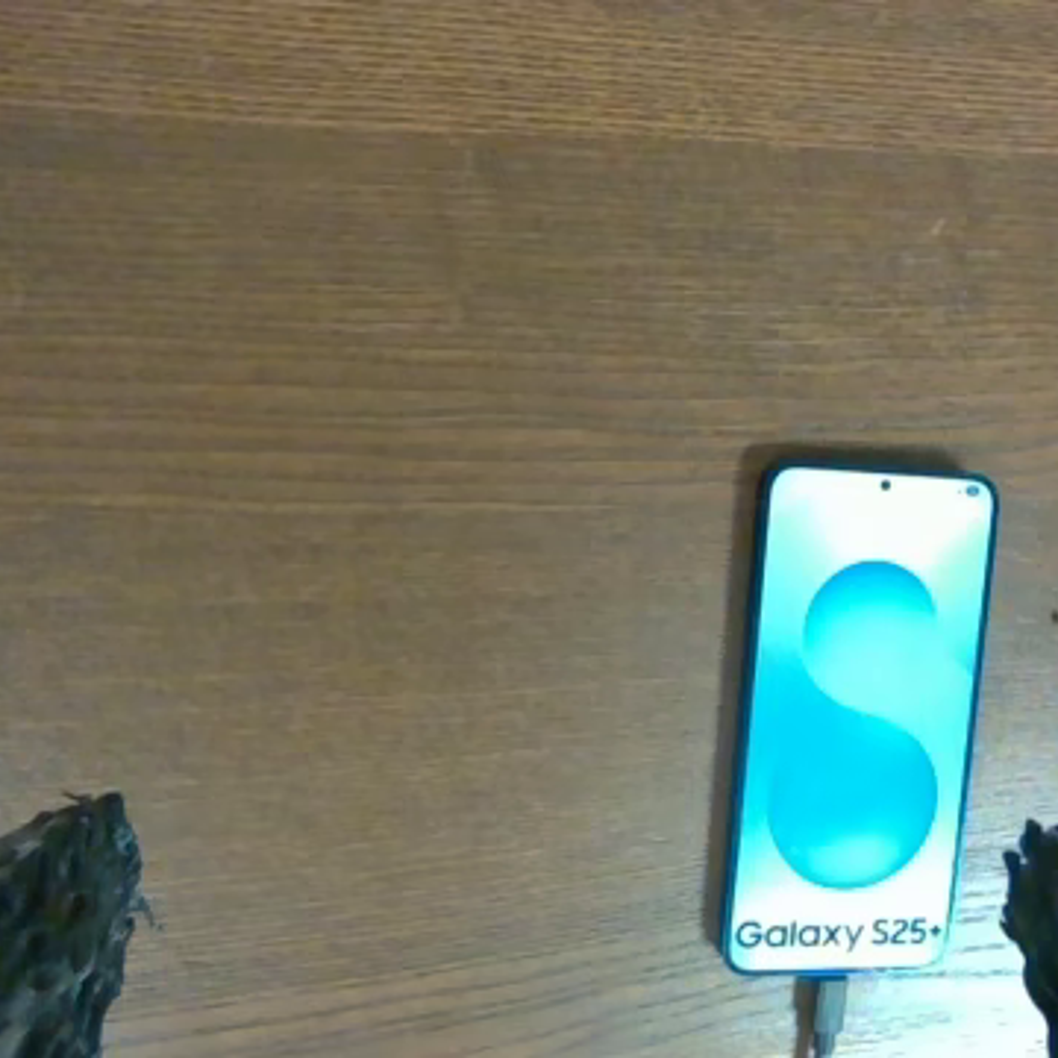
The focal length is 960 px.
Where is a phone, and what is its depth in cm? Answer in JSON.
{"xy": [874, 539], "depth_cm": 28.8}
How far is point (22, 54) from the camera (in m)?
0.24
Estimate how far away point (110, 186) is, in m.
0.25
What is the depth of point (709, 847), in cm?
29.6
